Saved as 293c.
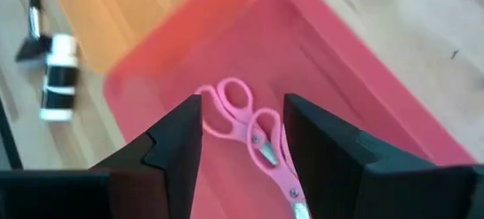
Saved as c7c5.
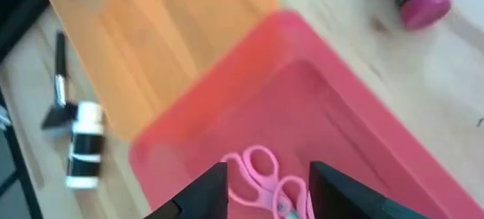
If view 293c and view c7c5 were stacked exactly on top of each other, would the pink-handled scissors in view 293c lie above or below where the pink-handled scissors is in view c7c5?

Above

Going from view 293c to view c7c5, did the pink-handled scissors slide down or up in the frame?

Down

